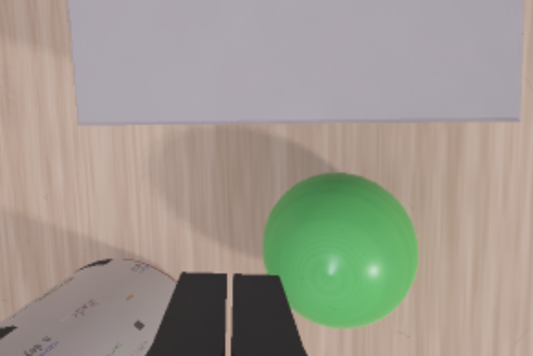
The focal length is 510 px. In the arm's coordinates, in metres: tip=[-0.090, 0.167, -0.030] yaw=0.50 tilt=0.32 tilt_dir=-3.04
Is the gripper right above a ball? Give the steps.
Ball: pixel (341, 250)
Going straight down, the gripper lands at: (286, 236)
Gap right in the image ≈ 0.015 m
Gap up in the image ≈ 0.000 m
Image right, in the arm's axes = (cos(yaw), sin(yaw)) = (cos(0.50), sin(0.50)) = (0.878, 0.479)
Image up, in the arm's axes = (-sin(yaw), cos(yaw)) = (-0.479, 0.878)
Move = gap right · image right + gap up · image up = 0.015 · (0.878, 0.479) + 0.000 · (-0.479, 0.878) = (0.013, 0.007) m
New position = tip + move = (-0.090, 0.167) + (0.013, 0.007) = (-0.077, 0.174) m
Distance to move = √(0.013² + 0.007²) = 0.015 m
Lined up (within 0.02 m)? 0.015 < 0.02, so yes
